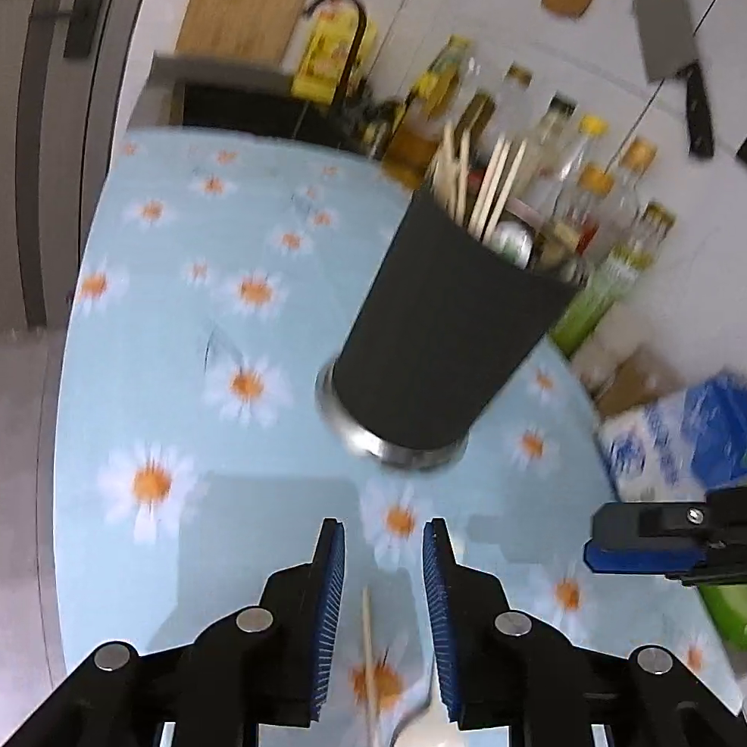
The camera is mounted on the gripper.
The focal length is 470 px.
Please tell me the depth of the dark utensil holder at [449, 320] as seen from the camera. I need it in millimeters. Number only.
232
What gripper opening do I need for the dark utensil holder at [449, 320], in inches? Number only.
3.7
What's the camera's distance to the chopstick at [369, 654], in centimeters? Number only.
21.9
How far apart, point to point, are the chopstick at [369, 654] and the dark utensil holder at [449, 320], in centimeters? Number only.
17.6
